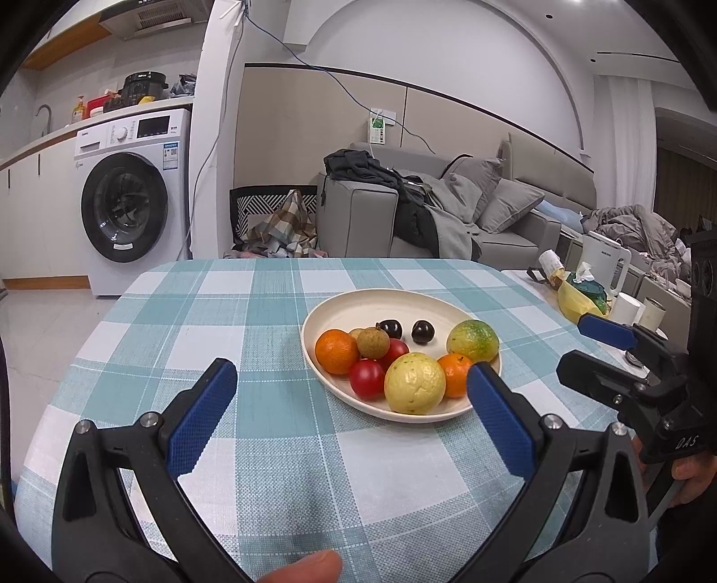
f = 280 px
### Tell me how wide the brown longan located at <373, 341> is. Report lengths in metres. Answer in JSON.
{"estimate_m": 0.028}

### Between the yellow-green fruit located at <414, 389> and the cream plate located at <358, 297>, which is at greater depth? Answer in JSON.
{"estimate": "cream plate"}

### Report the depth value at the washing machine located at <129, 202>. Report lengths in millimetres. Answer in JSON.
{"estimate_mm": 989}

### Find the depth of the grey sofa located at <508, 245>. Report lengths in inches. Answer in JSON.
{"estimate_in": 48.6}

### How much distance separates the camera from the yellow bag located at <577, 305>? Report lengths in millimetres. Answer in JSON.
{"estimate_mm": 506}

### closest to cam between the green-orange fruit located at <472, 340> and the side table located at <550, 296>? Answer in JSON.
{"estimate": "green-orange fruit"}

